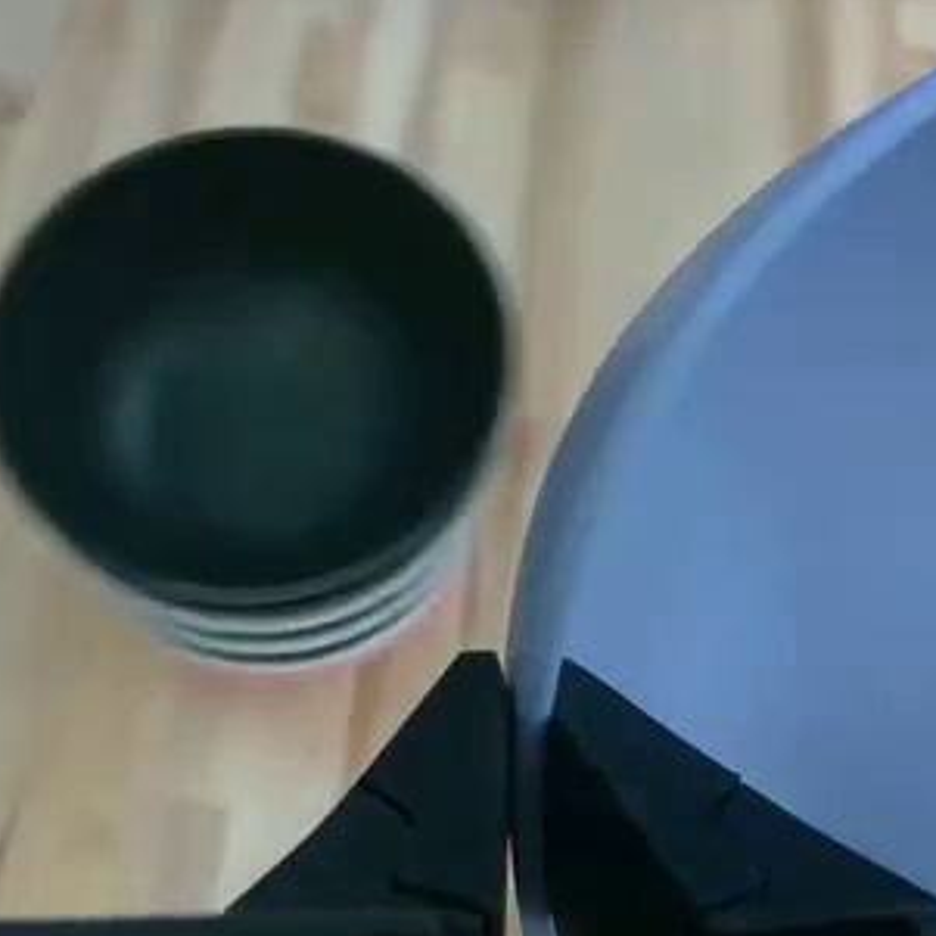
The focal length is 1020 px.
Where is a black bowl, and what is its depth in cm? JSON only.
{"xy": [244, 374], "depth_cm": 34.4}
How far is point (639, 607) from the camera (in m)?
0.110
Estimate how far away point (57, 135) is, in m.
0.537
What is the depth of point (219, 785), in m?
0.427
